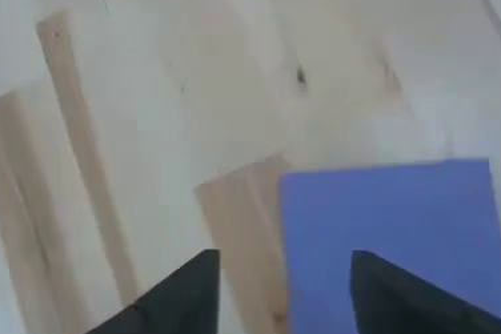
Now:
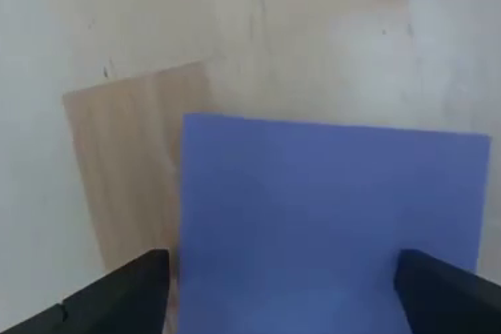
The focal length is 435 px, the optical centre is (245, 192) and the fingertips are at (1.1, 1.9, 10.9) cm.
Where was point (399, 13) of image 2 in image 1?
[399, 101]
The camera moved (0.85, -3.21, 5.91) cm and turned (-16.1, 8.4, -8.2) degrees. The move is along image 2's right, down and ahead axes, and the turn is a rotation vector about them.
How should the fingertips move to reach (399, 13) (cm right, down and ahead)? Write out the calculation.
Same point in image 1: (399, 101)
Lens distortion: small
With the camera's turn undone = (399, 101) rotated by (16.1, -8.4, 8.2) degrees = (362, -10)
Shift in x = 362 - 399 = -37 px
Pixels from centre = 362 - 245 = 117 px
Depth = (focal length * move right - pixels from centre * move ahead) / shift = (435 * 0.85 - 117 * 5.91) / (-37) = (369.75 - 691.47) / (-37) = -321.72 / (-37) = 8.7 cm
Right of the camera = (x - centre x) * depth / focal length = (399 - 245) * 8.7 / 435 = 3.1 cm
Down from the camera = (y - centre y) * depth / focal length = (13 - 192) * 8.7 / 435 = -3.6 cm
Offset = (right, down, depth) - fingertips = (3.1, -3.6, 8.7) - (1.1, 1.9, 10.9) = (2.0, -5.5, -2.2) cm
Would closing now pinch that exact spot? no
